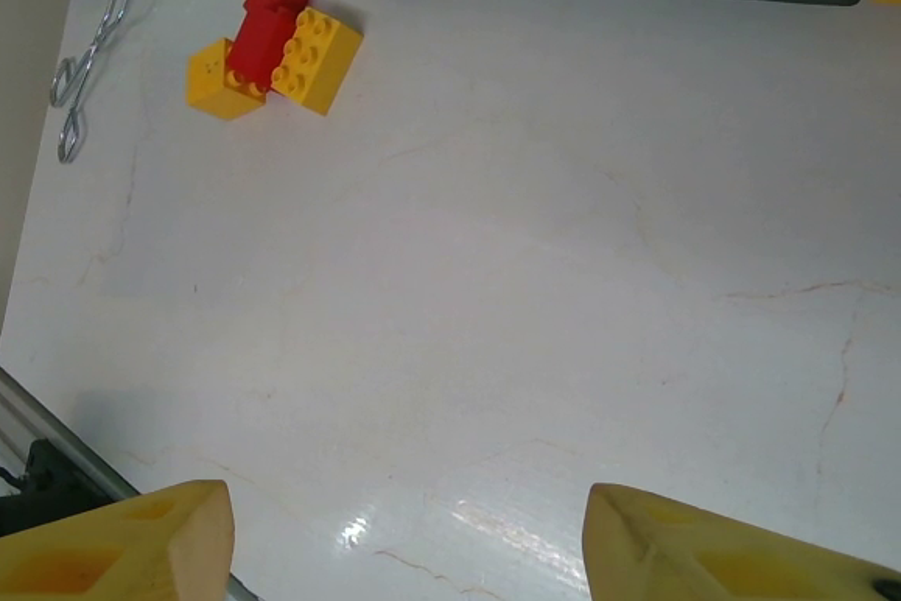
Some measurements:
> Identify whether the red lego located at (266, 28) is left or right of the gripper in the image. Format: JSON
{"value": "left"}
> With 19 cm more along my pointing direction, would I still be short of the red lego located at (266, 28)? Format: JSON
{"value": true}
